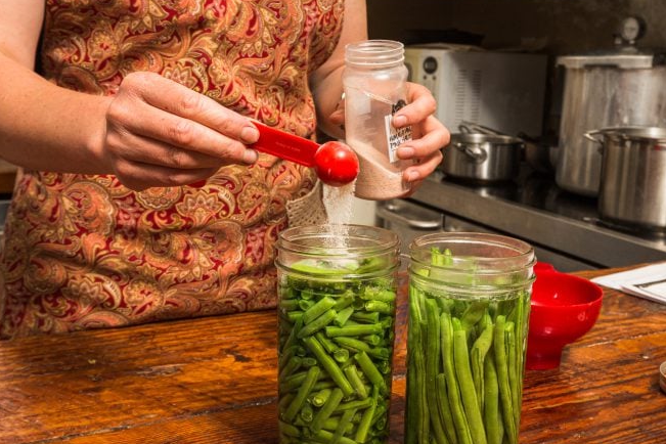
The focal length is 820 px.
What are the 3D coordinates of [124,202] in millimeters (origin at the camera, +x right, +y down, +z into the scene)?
(-278, -26, 1106)

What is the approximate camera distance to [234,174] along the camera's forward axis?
114 centimetres

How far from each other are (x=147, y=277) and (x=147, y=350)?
23 centimetres

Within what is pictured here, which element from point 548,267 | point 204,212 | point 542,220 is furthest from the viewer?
point 542,220

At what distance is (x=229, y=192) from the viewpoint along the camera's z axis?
1.14 m

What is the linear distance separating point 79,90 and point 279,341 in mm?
627

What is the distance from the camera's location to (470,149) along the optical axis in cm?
218

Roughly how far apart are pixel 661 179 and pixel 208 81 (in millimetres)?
1029

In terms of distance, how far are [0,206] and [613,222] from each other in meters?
1.61

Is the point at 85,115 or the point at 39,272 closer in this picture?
the point at 85,115

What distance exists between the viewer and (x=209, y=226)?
3.76 feet

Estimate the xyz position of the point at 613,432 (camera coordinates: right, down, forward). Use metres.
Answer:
(0.25, 0.19, 0.72)

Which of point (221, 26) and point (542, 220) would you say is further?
point (542, 220)

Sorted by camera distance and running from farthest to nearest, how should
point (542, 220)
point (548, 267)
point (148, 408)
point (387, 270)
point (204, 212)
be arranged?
point (542, 220), point (204, 212), point (548, 267), point (148, 408), point (387, 270)

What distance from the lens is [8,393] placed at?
79 centimetres

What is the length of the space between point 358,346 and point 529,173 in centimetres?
195

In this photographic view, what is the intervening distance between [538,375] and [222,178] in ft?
1.70

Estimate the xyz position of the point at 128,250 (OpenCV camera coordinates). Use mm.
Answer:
(-275, 38, 1113)

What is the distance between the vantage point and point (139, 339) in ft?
3.09

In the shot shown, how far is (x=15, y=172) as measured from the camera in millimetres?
2258

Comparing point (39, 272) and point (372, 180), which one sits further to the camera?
point (39, 272)

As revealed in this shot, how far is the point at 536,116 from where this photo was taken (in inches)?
105

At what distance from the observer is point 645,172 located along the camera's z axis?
169 cm
